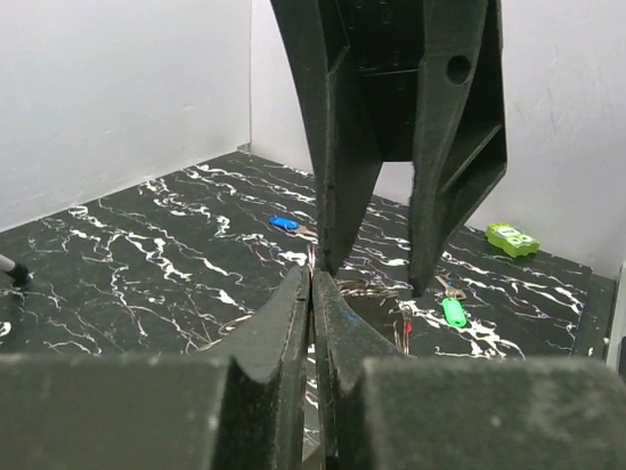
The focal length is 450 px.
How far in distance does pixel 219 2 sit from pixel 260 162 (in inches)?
12.06

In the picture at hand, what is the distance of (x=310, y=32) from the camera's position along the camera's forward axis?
0.171 meters

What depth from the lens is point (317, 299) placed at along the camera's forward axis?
11.6 centimetres

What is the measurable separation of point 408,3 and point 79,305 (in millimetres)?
487

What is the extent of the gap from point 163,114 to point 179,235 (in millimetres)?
271

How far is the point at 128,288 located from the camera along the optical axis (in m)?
0.541

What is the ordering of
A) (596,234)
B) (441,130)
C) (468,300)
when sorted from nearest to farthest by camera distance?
(441,130) → (468,300) → (596,234)

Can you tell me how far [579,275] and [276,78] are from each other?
0.647 m

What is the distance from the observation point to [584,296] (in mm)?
585

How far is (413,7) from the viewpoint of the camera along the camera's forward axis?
0.166 m

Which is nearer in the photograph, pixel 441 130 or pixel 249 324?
pixel 249 324

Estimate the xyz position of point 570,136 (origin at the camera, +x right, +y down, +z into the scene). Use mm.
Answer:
(367, -140, 624)

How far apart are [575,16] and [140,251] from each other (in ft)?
2.155

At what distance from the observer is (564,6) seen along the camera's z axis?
572mm

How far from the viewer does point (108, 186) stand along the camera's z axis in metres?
0.757

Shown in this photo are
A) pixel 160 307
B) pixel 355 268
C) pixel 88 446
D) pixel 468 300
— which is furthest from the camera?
pixel 355 268

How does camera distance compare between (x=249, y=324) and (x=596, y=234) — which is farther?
(x=596, y=234)

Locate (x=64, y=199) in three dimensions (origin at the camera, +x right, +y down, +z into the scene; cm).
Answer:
(-39.0, -5.6, 69.9)

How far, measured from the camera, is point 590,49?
1.880 feet

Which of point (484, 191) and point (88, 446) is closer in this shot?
point (88, 446)

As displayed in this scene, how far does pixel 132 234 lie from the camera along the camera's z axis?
645 mm

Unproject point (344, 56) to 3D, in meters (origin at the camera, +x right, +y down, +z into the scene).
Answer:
(0.013, -0.074, 0.182)

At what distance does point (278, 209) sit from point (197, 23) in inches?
14.51
